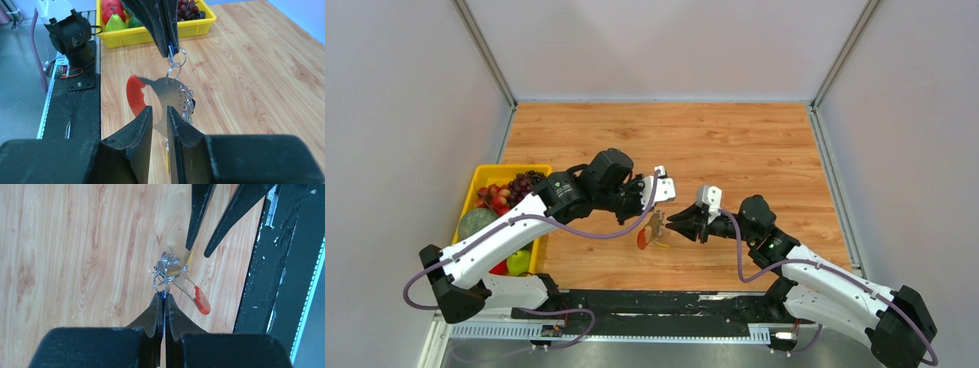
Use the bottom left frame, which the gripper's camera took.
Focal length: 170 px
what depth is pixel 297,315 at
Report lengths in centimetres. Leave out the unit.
33.7
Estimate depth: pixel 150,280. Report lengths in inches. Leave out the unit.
15.3
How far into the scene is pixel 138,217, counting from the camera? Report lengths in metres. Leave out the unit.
0.383
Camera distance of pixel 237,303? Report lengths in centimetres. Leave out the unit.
36.1
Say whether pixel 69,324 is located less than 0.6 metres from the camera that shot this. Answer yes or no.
Yes.
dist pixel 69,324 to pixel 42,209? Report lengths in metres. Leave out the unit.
0.307
